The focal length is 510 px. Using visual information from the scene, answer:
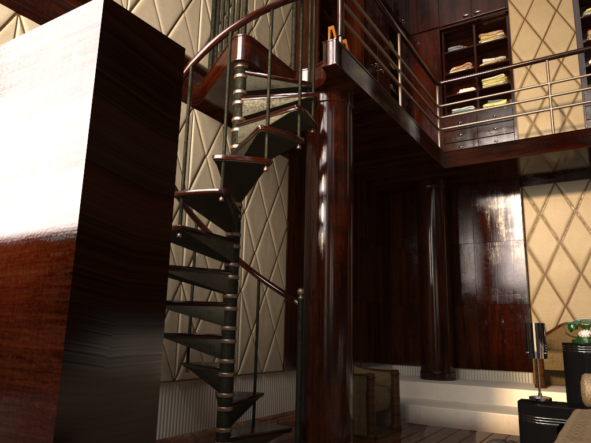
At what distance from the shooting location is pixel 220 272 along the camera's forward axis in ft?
8.83

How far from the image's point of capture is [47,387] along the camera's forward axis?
3.84 ft

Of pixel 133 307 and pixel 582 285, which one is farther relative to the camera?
pixel 582 285

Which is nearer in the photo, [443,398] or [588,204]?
[443,398]

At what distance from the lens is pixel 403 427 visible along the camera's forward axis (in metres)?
3.84

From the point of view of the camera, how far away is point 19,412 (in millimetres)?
1208

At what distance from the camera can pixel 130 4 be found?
305 cm

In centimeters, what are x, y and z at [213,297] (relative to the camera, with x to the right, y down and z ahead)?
(-55, 51, 344)

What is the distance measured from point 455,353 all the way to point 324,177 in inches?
110

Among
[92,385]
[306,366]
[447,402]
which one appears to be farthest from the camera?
[447,402]

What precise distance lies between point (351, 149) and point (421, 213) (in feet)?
6.75

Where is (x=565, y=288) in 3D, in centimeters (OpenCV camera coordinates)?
(248, 62, 470)

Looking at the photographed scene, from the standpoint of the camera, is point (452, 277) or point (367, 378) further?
point (452, 277)

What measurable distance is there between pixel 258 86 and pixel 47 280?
6.63 ft

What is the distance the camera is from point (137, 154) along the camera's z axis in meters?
1.40

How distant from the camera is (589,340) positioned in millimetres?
2672

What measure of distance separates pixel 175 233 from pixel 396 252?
3501mm

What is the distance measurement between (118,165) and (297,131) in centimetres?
144

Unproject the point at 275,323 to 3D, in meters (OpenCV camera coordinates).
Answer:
(-0.16, 0.80, 4.02)

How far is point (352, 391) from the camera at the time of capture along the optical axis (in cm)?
297

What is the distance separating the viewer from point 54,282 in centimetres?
123

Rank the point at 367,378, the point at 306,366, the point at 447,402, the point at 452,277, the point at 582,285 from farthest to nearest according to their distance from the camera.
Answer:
the point at 452,277
the point at 582,285
the point at 447,402
the point at 367,378
the point at 306,366

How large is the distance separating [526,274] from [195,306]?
3434 millimetres
